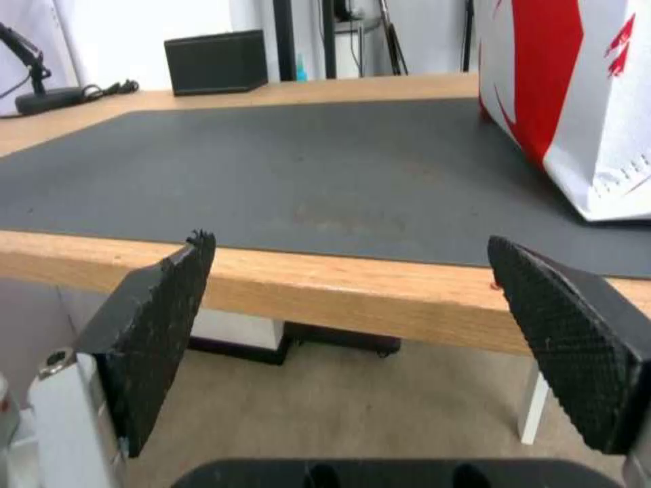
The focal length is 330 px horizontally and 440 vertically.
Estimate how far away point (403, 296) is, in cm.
19.7
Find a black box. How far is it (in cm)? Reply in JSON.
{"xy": [224, 63], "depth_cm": 73.9}
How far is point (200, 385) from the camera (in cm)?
122.4
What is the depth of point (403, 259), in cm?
22.1
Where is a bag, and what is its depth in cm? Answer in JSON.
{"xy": [566, 63], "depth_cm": 21.3}
